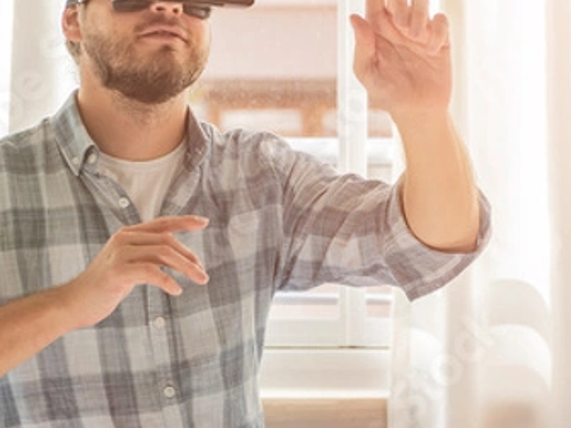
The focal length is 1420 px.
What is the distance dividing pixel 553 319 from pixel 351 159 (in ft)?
1.32

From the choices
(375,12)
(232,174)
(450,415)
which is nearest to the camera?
(375,12)

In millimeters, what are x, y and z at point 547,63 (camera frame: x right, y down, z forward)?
(385, -220, 2064)

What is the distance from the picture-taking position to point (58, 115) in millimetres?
1584

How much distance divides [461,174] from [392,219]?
0.34 feet

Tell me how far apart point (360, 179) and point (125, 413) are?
37 cm

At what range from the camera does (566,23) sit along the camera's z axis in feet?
6.73

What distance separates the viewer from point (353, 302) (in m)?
2.25

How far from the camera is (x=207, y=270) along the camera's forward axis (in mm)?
1561

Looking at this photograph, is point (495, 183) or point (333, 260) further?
point (495, 183)

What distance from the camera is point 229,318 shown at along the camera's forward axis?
5.12ft

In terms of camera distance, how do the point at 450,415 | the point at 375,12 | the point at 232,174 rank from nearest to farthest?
the point at 375,12 → the point at 232,174 → the point at 450,415

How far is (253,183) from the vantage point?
162 centimetres

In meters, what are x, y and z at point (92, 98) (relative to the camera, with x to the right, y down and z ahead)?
(-0.22, -0.13, 1.61)

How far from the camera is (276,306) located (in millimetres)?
2298

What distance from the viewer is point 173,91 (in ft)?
5.06

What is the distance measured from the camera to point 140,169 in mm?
1594

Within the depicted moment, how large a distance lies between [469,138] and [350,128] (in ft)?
0.71

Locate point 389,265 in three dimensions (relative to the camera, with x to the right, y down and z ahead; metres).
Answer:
(0.11, 0.05, 1.50)

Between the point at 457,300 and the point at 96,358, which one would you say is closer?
the point at 96,358

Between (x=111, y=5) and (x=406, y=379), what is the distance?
0.79 meters

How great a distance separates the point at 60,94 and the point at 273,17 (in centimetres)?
36
